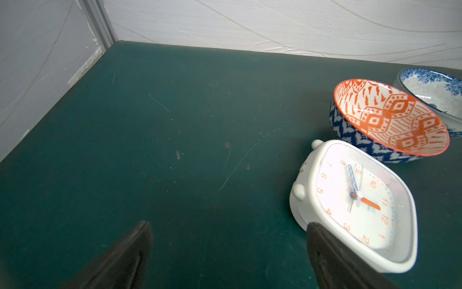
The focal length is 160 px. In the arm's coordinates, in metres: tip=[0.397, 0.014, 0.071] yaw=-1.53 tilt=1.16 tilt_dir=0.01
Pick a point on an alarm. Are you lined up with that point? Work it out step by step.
Alarm: at (349, 194)
Going straight down, the gripper lands at: (224, 249)
Offset right in the image: about 0.112 m
Offset up in the image: about 0.037 m
Image right, in the arm's axes = (cos(yaw), sin(yaw)) = (cos(-1.53), sin(-1.53)) = (0.041, -0.999)
Image up, in the arm's axes = (-sin(yaw), cos(yaw)) = (0.999, 0.041)
Move = offset right * image right + offset up * image up = 0.112 * (0.041, -0.999) + 0.037 * (0.999, 0.041) = (0.042, -0.110) m
Target = tip + move = (0.397, 0.014) + (0.042, -0.110) = (0.439, -0.096) m
Distance to move = sqrt(0.042^2 + (-0.110)^2) = 0.118 m
Lined up (within 0.02 m)? 0.118 >= 0.02, so no
